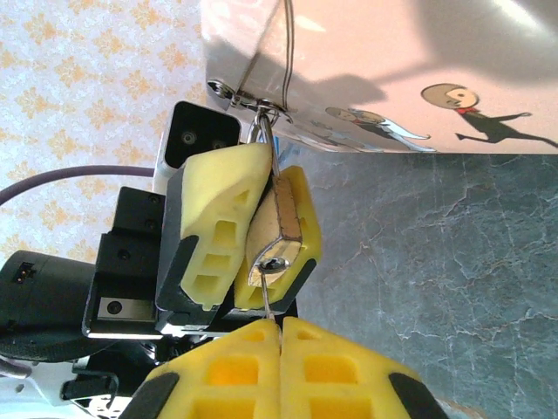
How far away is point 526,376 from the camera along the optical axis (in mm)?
120

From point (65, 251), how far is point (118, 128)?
0.269m

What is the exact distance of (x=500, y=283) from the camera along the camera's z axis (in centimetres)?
13.5

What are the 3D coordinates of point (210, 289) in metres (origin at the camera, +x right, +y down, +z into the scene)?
(-0.028, 0.032, 0.131)

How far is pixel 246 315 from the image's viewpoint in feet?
0.493

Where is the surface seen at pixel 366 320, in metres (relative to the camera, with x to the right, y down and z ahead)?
(0.058, 0.079, 0.234)

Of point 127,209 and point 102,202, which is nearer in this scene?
point 127,209

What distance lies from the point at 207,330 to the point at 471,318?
0.378 ft

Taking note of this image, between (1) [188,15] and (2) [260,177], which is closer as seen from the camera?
(2) [260,177]

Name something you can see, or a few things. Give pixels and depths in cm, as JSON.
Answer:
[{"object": "padlock", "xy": [283, 229], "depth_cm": 10.3}, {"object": "key", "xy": [265, 301], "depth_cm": 12.3}]

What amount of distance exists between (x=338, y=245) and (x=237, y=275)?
172mm

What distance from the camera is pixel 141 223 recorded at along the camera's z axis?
163 mm

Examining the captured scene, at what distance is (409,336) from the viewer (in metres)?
0.186

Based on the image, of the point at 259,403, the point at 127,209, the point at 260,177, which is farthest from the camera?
the point at 127,209

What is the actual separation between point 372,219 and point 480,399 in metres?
0.127

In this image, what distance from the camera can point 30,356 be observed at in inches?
7.92

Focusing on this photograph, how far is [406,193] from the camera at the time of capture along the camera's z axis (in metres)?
0.205

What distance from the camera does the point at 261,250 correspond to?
10.8cm
